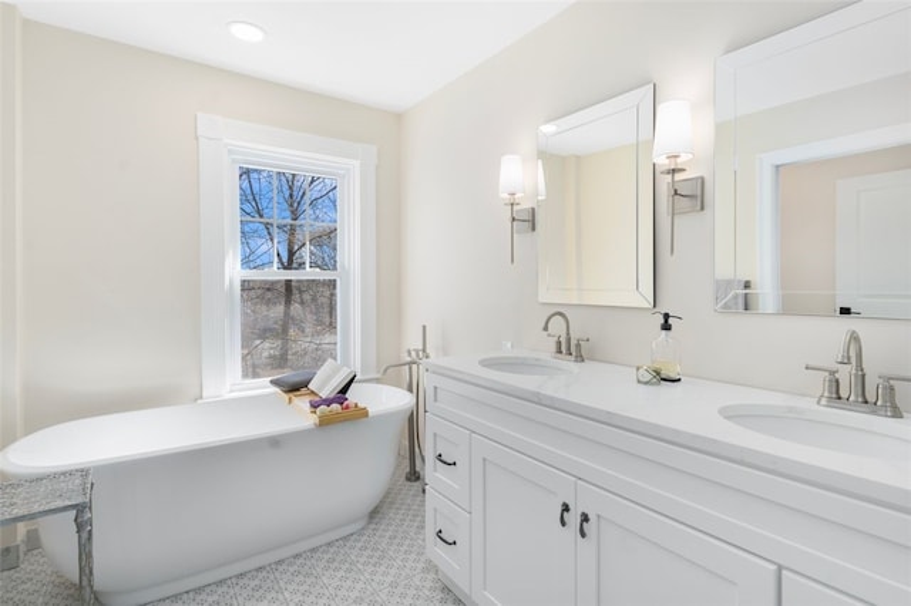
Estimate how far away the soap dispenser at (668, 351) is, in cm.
153.3
